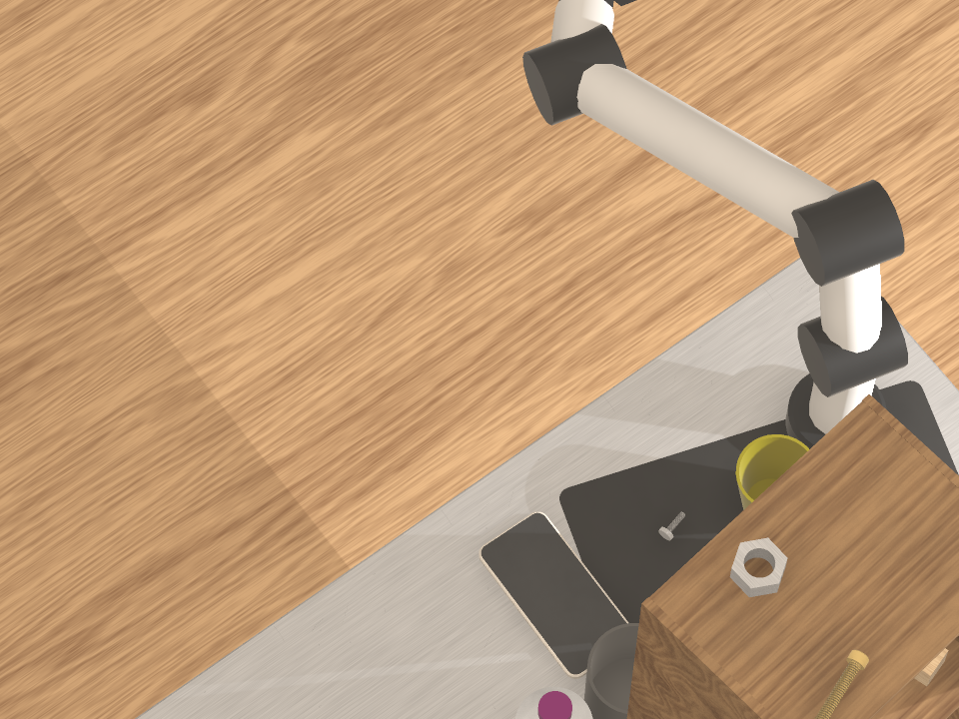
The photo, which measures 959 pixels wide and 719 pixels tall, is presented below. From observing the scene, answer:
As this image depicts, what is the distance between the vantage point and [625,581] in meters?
3.627

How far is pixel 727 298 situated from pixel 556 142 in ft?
0.896

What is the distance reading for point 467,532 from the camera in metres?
3.646

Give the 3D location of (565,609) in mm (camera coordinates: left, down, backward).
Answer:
(-80, 231, -3607)

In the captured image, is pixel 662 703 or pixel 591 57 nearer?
pixel 662 703

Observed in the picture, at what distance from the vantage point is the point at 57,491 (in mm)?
4307

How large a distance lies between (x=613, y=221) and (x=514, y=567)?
0.899 meters

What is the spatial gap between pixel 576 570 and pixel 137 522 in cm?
81.6

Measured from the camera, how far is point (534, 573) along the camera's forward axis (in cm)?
362.1

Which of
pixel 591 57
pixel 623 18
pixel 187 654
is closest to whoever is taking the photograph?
pixel 591 57

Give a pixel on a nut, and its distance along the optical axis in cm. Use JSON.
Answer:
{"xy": [760, 551], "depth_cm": 303.6}

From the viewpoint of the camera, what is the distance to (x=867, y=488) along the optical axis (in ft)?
10.079

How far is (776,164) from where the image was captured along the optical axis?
3427mm

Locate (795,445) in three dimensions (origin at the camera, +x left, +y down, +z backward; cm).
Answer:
(-29.1, 8.0, -360.4)

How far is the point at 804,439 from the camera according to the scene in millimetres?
3648

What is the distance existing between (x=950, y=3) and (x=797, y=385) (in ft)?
3.349

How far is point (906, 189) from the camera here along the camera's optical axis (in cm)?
446.1

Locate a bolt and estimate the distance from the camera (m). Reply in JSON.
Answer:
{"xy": [671, 526], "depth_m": 3.639}

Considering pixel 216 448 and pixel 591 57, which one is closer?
pixel 591 57
